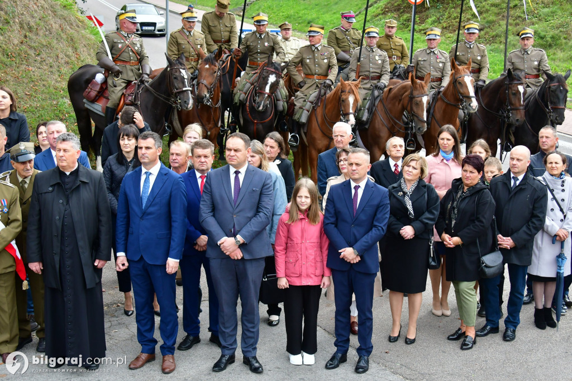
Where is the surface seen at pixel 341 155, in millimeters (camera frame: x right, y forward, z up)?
(582, 6078, 375)

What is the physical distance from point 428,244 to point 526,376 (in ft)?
4.80

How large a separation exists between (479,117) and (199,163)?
23.6ft

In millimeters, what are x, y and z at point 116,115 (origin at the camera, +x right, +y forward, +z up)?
(-2930, 9922, 1298)

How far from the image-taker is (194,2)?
133 feet

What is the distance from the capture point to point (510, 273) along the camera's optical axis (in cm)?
613

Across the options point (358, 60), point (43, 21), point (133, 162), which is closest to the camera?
point (133, 162)

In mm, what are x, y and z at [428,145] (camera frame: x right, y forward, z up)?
(2693, 10875, 852)

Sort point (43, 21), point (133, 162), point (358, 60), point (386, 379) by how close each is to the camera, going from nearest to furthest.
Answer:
1. point (386, 379)
2. point (133, 162)
3. point (358, 60)
4. point (43, 21)

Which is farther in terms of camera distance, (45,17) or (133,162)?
(45,17)

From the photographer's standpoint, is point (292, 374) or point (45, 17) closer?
point (292, 374)

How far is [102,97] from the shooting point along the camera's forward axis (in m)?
10.2

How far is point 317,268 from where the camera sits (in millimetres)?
5297

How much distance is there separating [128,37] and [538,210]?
755 centimetres

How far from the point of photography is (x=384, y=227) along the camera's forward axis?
5238mm

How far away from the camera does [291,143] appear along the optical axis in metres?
10.6

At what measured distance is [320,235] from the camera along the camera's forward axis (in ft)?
17.7

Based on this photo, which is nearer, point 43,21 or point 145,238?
point 145,238

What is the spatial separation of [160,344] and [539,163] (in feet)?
16.8

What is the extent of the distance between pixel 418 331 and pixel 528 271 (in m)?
1.37

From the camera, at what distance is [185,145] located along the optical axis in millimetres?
6309

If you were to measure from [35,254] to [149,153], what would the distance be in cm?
134

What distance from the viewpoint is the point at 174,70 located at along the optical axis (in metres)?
9.34
